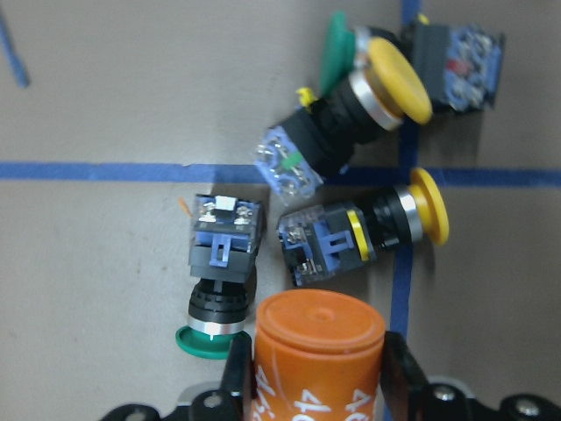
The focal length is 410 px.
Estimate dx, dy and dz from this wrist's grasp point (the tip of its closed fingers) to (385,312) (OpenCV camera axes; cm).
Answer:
(4.5, -0.1, 6.6)

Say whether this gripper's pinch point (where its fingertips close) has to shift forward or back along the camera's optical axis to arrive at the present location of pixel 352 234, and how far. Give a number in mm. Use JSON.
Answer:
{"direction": "forward", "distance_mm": 24}

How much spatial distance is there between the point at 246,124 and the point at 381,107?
80 mm

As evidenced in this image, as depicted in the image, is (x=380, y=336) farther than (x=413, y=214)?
No

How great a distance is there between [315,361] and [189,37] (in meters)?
0.170

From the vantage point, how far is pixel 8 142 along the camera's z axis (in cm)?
21.8

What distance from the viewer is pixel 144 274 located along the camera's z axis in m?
0.227

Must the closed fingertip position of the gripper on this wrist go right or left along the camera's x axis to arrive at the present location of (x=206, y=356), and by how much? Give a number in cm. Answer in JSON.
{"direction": "left", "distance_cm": 4.8}

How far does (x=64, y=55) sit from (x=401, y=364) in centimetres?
21.6

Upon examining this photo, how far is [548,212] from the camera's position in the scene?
0.216 meters

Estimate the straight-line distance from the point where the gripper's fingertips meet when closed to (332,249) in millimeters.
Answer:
49

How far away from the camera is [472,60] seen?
17.9cm

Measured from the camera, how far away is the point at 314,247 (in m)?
0.186

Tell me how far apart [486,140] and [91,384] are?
10.22 inches

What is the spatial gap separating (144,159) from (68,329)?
0.108 m

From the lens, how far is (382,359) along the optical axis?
0.482ft

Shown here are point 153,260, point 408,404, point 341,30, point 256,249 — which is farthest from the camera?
point 153,260

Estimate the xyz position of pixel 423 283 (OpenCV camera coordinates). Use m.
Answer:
(0.078, 0.039, 0.224)

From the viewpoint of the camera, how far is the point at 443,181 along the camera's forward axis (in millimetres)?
215

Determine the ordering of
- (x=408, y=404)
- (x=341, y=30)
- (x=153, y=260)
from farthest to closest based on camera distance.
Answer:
1. (x=153, y=260)
2. (x=341, y=30)
3. (x=408, y=404)

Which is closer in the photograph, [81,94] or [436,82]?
[436,82]

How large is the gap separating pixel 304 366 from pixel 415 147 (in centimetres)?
13.6

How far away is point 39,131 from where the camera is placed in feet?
0.712

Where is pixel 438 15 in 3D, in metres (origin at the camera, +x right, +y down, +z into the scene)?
(0.078, -0.099, 0.204)

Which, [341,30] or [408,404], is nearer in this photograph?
[408,404]

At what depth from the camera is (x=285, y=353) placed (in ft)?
0.409

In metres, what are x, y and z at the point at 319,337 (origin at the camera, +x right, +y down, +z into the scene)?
(0.012, 0.039, 0.128)
